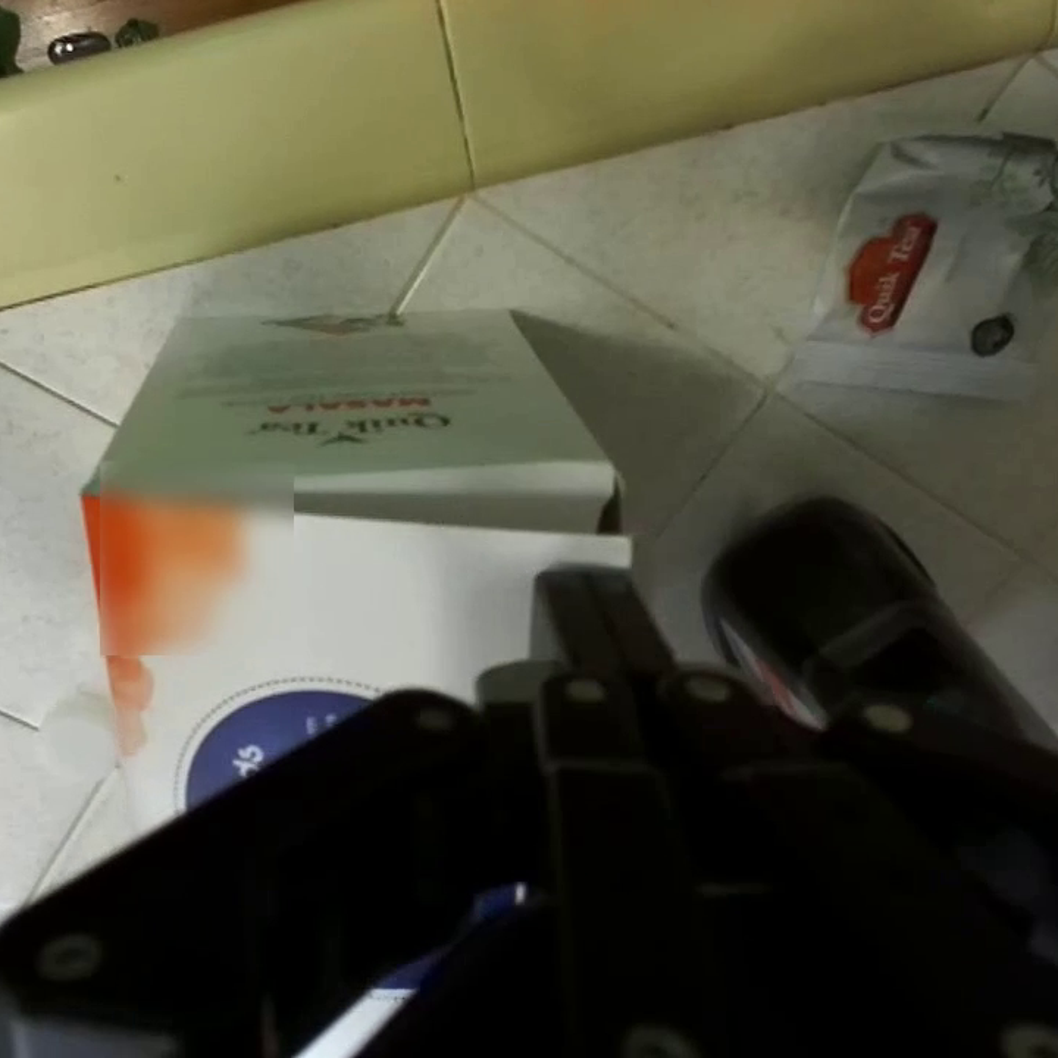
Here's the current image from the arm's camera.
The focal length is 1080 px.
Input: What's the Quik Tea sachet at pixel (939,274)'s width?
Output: 6.5cm.
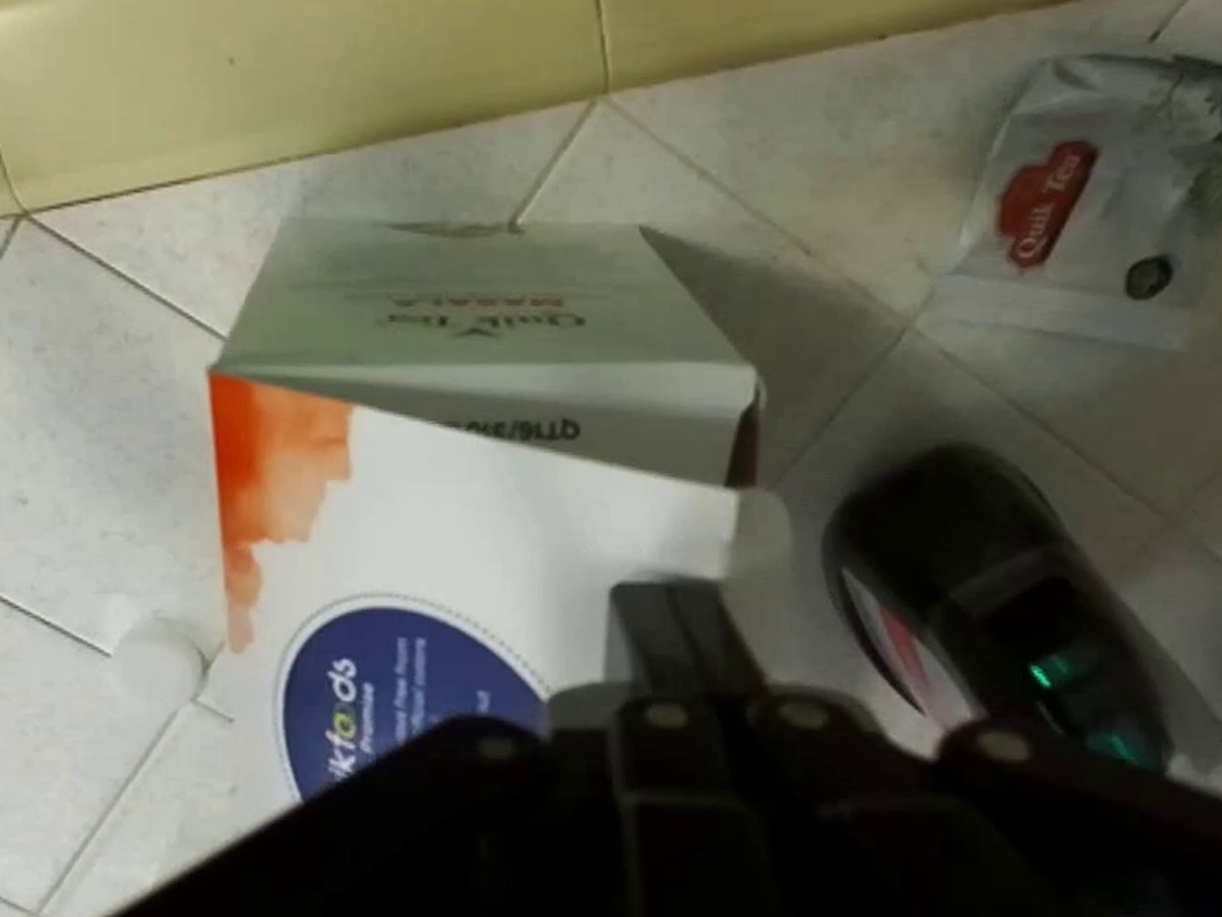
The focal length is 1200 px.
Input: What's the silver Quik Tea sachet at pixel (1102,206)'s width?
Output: 6.4cm.
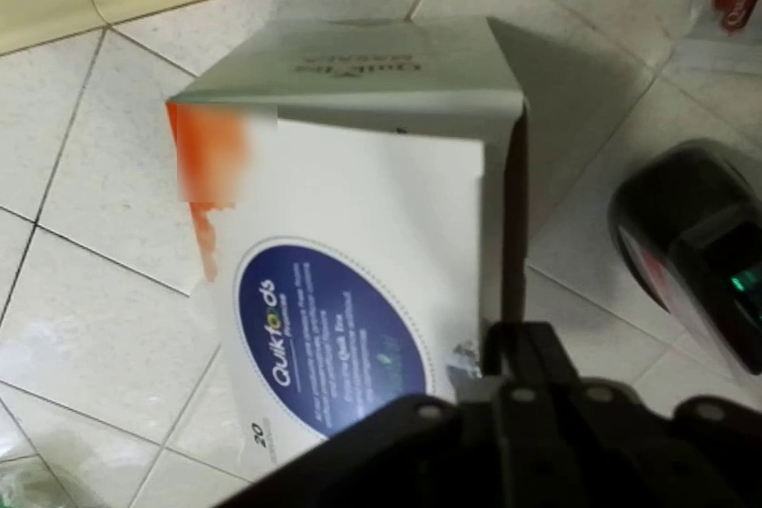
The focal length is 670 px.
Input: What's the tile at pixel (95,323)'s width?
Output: 10.5cm.
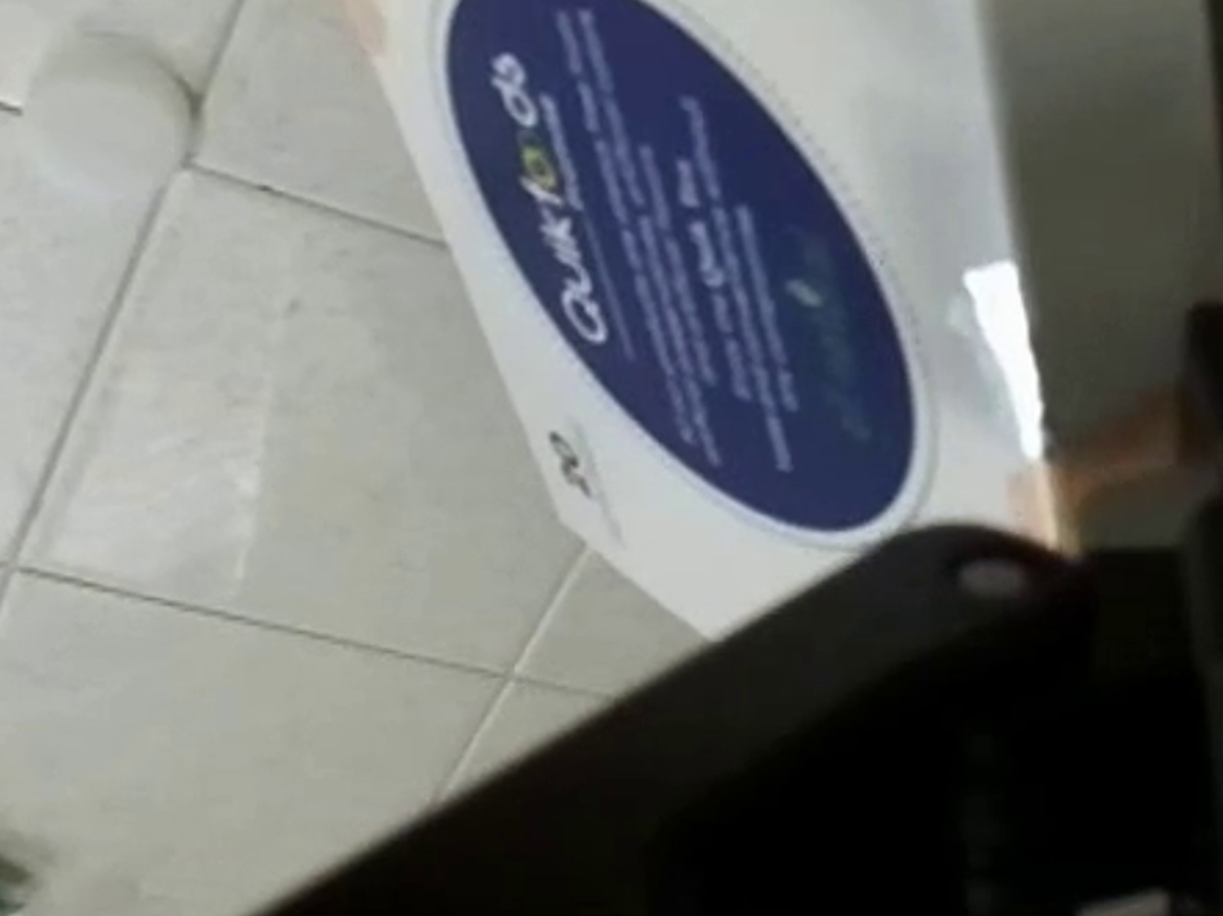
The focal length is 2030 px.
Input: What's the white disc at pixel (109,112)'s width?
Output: 2.9cm.
